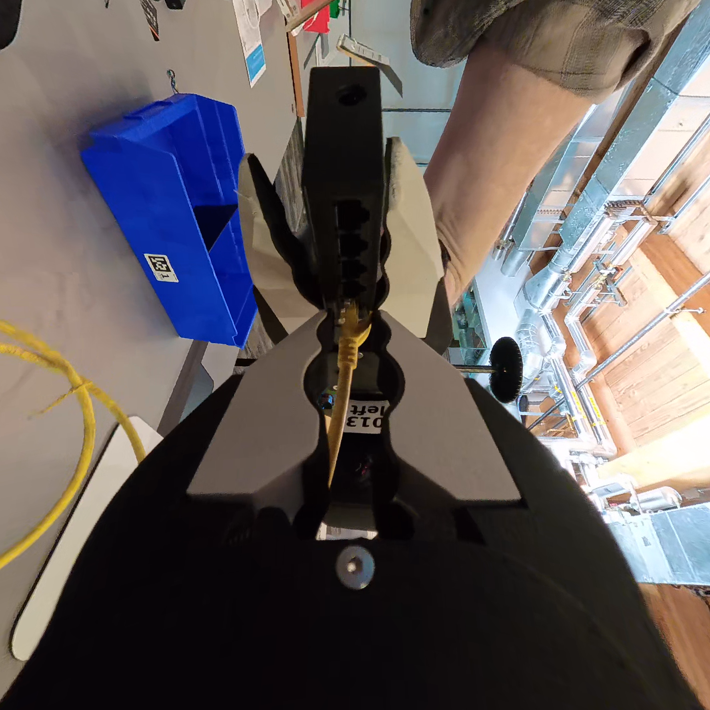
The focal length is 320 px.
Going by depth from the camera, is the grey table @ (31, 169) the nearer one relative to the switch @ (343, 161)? No.
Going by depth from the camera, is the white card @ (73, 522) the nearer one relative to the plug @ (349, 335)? No.
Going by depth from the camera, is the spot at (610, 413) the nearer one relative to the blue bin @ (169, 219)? No.
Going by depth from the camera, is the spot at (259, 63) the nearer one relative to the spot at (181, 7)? No.
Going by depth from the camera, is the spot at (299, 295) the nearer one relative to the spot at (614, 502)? Yes.
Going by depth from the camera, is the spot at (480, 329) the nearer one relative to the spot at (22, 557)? No.
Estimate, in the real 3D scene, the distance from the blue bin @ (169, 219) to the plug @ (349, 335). 329 millimetres or so.
